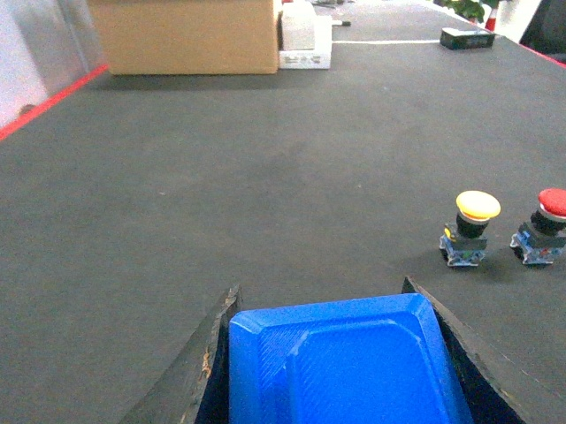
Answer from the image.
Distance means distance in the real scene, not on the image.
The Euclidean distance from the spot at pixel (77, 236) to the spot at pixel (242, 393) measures 0.460 m.
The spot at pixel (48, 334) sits 0.335 m from the camera.
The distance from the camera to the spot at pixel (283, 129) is 0.685 m.
